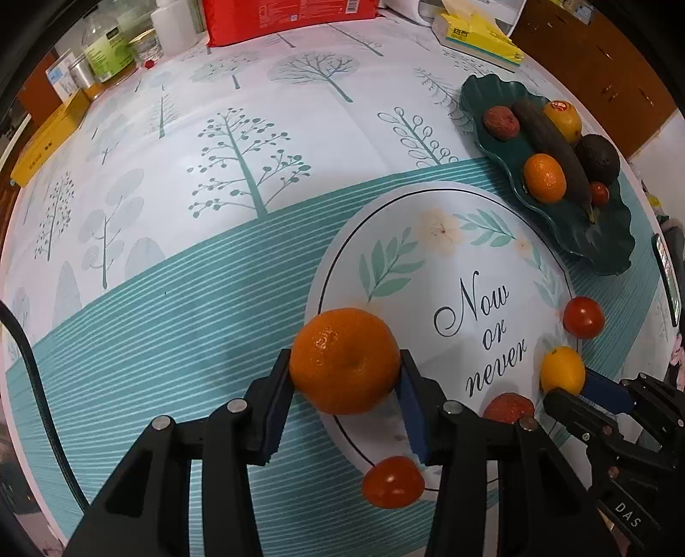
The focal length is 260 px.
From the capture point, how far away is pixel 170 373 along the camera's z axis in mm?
119

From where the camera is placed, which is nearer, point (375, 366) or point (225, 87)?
point (375, 366)

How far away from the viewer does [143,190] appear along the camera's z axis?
5.85 inches

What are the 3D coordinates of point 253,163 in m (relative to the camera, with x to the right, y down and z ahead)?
(-0.059, -0.086, 0.156)

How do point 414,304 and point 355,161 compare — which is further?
point 355,161

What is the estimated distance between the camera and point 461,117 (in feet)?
0.605

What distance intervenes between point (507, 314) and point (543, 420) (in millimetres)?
81

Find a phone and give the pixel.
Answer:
(665, 274)

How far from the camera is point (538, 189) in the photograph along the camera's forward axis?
142 mm

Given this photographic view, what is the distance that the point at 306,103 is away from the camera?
0.176 m

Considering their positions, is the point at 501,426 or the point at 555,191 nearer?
the point at 501,426

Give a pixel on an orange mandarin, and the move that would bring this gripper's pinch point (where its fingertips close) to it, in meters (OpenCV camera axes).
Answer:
[346,361], offset (0.002, -0.010, -0.039)

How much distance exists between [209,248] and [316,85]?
6.93 inches

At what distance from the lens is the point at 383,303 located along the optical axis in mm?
136

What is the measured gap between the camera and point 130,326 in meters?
0.124

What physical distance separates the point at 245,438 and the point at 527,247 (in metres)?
0.197

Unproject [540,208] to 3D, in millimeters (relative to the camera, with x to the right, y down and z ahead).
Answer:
(149, -61, 147)

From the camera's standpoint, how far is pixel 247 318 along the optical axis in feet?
0.427

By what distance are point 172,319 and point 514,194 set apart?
25.1cm
